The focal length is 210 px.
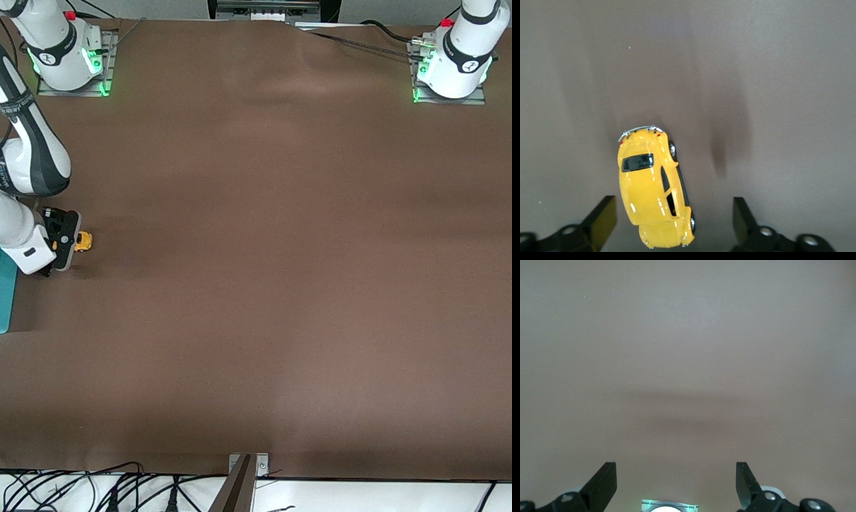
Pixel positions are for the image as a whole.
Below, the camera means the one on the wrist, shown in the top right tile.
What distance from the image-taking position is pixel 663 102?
175 mm

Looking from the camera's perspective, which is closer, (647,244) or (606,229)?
(606,229)

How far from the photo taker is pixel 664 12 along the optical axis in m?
0.163

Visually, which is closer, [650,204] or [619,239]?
[650,204]

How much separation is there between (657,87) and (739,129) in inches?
2.94

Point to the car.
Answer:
(654,186)

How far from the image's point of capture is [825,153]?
0.163 meters

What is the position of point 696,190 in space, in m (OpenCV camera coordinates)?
(0.008, 0.057, 0.184)

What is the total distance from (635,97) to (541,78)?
0.090 m

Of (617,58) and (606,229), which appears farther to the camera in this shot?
(617,58)

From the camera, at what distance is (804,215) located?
0.173 meters

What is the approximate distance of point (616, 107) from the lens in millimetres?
182

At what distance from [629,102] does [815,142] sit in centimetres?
15.3

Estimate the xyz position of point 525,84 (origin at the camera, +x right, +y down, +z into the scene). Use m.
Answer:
(-0.148, -0.038, 0.191)

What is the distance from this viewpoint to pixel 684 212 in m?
0.170

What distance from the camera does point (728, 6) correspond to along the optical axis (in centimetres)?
15.5

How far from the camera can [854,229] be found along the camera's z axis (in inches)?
6.67

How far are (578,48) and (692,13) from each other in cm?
10.1
